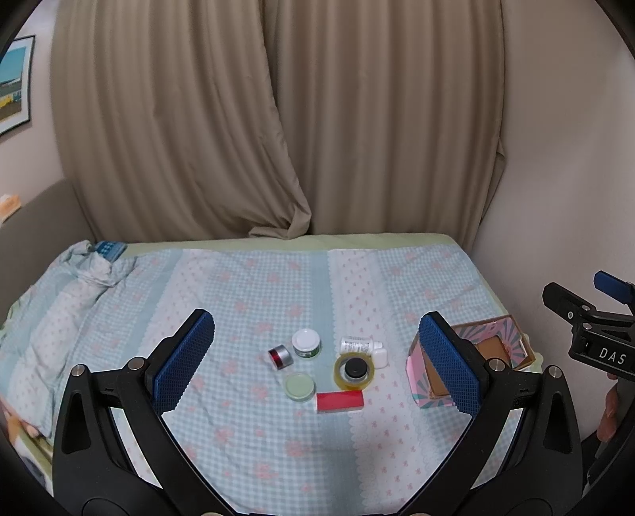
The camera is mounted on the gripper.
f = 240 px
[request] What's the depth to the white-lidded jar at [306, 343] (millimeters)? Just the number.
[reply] 600
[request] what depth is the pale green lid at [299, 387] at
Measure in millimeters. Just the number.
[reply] 518
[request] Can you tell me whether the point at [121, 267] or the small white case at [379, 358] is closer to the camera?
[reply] small white case at [379, 358]
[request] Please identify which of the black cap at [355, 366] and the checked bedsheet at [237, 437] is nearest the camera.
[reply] checked bedsheet
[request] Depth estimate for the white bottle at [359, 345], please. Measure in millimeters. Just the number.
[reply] 614
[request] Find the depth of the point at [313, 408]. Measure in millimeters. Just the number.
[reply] 480
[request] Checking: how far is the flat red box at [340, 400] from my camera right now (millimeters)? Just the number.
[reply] 472
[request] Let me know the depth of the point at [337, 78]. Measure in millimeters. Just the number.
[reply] 627
